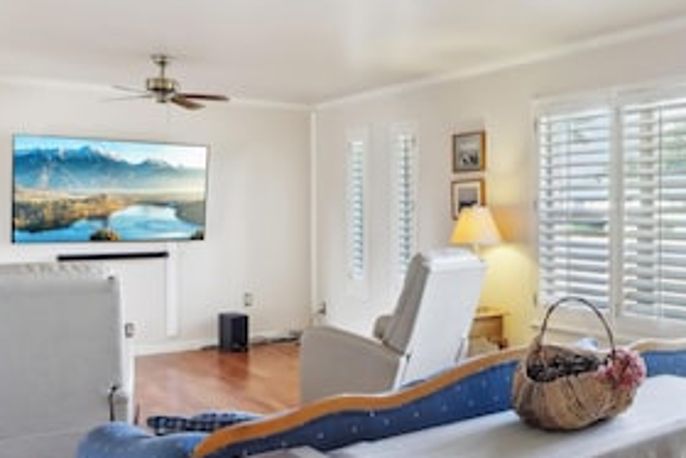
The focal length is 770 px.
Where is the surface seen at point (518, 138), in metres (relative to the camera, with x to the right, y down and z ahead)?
(1.25, -0.65, 5.38)

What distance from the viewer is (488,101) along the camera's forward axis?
568 centimetres

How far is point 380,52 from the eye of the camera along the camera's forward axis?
540 centimetres

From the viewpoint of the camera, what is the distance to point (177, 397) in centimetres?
589

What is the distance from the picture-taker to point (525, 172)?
5.32 m

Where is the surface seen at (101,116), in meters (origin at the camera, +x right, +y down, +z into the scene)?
(-2.01, -0.99, 7.38)

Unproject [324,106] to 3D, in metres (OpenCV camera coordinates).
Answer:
(-0.13, -1.24, 8.05)

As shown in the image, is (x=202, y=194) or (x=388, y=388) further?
(x=202, y=194)

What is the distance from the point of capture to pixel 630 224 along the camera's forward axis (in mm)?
4414

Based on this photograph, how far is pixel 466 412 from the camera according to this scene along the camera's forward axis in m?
2.23

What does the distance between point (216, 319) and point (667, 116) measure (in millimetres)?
5036

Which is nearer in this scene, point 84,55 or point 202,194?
point 84,55

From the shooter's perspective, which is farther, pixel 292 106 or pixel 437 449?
pixel 292 106

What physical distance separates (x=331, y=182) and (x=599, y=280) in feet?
12.5

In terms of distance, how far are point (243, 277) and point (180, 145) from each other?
141 centimetres

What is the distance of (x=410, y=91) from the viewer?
664cm

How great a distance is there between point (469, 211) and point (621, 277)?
4.25 feet

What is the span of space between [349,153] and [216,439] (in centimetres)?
589

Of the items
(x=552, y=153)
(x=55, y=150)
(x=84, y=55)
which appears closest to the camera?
(x=552, y=153)

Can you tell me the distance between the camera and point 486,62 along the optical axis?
554 centimetres

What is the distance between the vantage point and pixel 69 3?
4.50 m

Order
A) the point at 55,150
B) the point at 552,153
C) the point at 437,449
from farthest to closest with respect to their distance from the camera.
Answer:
the point at 55,150 > the point at 552,153 > the point at 437,449

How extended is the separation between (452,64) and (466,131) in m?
0.53
